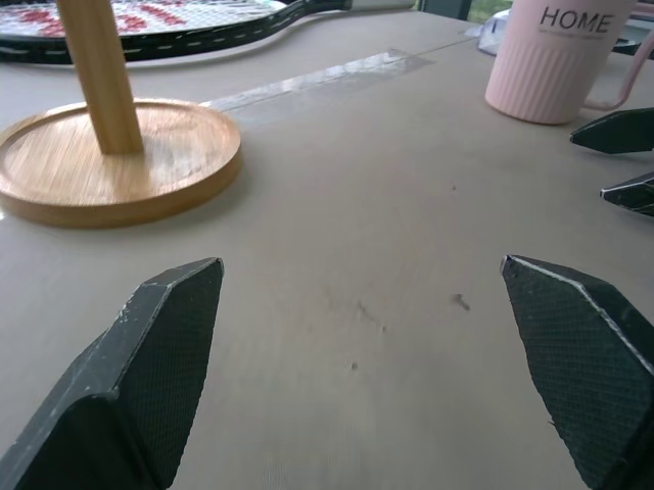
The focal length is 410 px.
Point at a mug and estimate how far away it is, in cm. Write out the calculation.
Pixel: (561, 55)
Opposite edges: (503, 37), (602, 68)
Apparent size = √((602 - 503)² + (68 - 37)²) = 104 px
Actual size ≈ 7.1 cm
Depth = focal length × actual size / apparent size = 410 × 7.1 / 104 = 28.0 cm
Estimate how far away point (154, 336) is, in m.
0.065
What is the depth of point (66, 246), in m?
0.169
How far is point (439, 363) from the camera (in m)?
0.137
